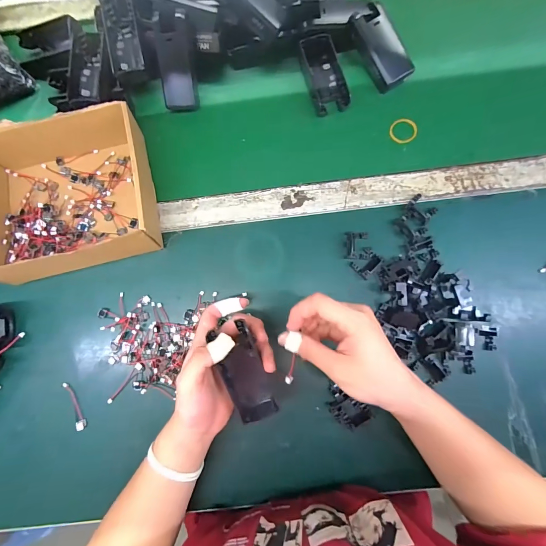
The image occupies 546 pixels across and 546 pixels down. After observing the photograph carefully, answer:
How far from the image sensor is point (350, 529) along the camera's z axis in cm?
29.9

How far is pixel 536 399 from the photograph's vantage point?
41.1 centimetres

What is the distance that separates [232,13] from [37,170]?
13.39 inches

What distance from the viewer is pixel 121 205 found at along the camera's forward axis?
16.15 inches

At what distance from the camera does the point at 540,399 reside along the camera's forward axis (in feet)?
1.347

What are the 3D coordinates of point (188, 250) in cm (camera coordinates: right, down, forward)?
(-11.6, -3.0, 41.1)

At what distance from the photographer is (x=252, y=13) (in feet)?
1.306

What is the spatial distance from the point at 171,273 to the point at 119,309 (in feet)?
0.266

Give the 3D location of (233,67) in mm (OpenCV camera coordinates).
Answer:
(-61, -301, 455)

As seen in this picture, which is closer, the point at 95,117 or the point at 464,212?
the point at 95,117

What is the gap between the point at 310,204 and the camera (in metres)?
0.425

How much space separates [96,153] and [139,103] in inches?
3.73

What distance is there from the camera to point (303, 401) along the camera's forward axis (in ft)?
1.310

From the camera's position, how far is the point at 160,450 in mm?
310

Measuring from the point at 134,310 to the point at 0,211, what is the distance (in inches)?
8.59

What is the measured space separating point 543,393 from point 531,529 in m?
0.169

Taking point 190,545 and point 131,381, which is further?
point 131,381

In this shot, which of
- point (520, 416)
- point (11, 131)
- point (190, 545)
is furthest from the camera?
point (520, 416)

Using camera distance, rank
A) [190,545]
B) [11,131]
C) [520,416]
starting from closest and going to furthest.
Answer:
1. [190,545]
2. [11,131]
3. [520,416]

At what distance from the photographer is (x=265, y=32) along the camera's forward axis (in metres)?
0.409

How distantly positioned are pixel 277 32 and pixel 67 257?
38.4 centimetres

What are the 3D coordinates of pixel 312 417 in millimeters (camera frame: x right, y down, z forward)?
(45, 179, 395)
